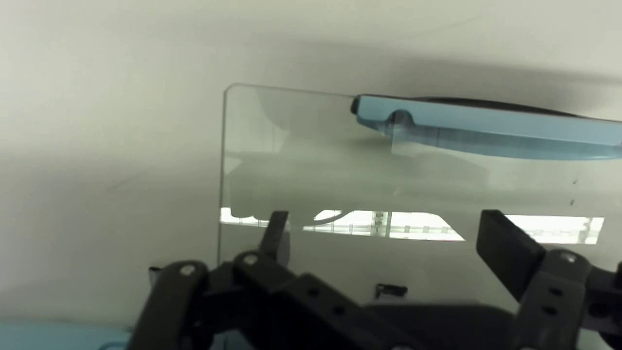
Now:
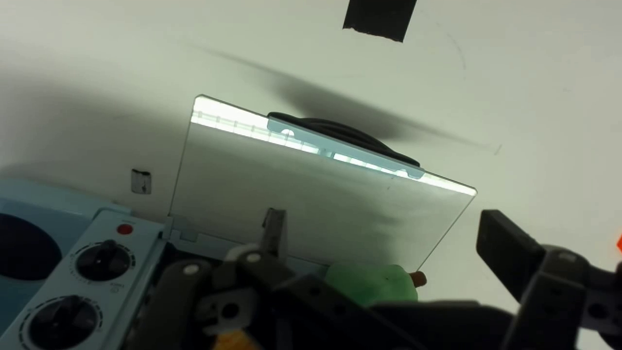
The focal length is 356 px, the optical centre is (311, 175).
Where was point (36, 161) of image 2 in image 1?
[7, 287]
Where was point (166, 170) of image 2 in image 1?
[203, 256]
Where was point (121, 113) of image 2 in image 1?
[120, 176]
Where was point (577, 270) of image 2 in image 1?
on the gripper
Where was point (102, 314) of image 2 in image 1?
out of view
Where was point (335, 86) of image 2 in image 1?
[447, 44]
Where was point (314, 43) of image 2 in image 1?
out of view
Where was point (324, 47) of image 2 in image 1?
out of view
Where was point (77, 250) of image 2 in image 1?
out of view
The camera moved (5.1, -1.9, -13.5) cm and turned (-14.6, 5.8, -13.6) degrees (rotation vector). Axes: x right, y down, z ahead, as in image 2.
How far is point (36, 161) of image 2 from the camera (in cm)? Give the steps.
Same point in image 1: (7, 287)
Lens distortion: small
Without the rotation = (7, 287) rotated by (14.6, -5.8, 13.6) degrees = (-62, 116)
Disparity in x = -62 - 36 = -98 px
Pixels from centre = -62 - 311 = -373 px
Depth = (focal length * move right - pixels from centre * move ahead) / disparity = (356 * 5.1 - (-373) * (-13.5)) / (-98) = (1815.6 - 5035.5) / (-98) = -3219.9 / (-98) = 32.9 cm
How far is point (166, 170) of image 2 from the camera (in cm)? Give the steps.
Same point in image 1: (203, 256)
Lens distortion: small
Without the rotation = (203, 256) rotated by (14.6, -5.8, 13.6) degrees = (159, 134)
Disparity in y = 134 - 170 = -36 px
Pixels from centre = 134 - 175 = -41 px
Depth = (focal length * move down - pixels from centre * move ahead) / disparity = (356 * (-1.9) - (-41) * (-13.5)) / (-36) = (-676.4 - 553.5) / (-36) = -1229.9 / (-36) = 34.2 cm
